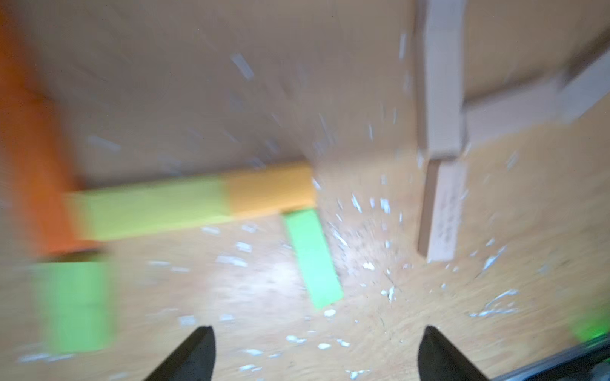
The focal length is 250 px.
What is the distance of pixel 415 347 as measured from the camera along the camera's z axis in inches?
9.20

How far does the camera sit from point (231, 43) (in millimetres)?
174

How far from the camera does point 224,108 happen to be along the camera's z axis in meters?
0.180

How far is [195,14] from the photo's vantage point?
16.9 centimetres

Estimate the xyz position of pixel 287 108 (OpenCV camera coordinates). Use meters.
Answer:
(-0.012, -0.056, 0.186)

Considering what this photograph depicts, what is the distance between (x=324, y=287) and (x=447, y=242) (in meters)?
0.109

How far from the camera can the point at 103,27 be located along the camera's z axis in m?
0.162

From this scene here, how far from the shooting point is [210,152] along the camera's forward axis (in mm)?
182

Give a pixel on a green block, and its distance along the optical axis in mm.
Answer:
[312,257], 194 mm

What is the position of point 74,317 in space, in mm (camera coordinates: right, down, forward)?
(-156, 81, 175)

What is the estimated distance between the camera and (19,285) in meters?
0.176

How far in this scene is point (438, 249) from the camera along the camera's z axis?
0.680ft

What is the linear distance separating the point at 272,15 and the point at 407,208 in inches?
6.71

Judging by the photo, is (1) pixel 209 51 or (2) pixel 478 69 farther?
(2) pixel 478 69

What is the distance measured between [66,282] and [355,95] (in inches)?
9.19

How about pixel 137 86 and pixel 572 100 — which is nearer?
pixel 137 86

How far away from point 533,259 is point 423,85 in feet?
0.652
